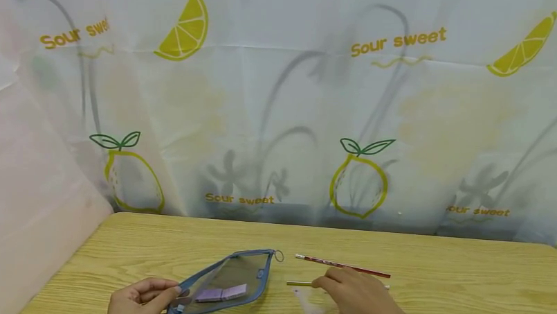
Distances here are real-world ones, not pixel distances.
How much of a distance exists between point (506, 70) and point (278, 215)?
57.3 centimetres

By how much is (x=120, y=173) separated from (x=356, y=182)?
1.774 feet

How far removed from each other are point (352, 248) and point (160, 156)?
0.440m

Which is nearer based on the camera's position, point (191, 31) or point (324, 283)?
point (324, 283)

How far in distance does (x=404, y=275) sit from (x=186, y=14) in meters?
0.622

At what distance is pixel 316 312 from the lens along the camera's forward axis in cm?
44.0

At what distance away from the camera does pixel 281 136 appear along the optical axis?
0.702m

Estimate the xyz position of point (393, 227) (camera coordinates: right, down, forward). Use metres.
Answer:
(0.296, 0.202, 0.798)

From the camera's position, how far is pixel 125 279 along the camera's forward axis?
57.6 cm

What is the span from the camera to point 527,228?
72.6 cm

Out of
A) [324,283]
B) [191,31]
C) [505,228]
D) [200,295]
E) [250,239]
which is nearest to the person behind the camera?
[324,283]

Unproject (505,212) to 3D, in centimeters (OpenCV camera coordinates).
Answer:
(54.1, 14.6, 72.8)

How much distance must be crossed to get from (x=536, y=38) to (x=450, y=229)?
493 millimetres

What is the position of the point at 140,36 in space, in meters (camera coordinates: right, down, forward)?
(-0.218, -0.210, 0.569)

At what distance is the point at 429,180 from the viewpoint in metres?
0.712

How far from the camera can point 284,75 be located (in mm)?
629

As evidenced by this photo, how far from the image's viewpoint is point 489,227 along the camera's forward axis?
761 mm

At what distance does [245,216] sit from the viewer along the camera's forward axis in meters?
0.820

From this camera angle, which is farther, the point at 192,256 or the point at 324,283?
the point at 192,256

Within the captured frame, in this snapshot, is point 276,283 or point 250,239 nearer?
point 276,283

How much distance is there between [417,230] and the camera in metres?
0.788

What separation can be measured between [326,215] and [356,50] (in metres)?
0.420

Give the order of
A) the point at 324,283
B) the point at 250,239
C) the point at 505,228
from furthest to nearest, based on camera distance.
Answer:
the point at 505,228, the point at 250,239, the point at 324,283
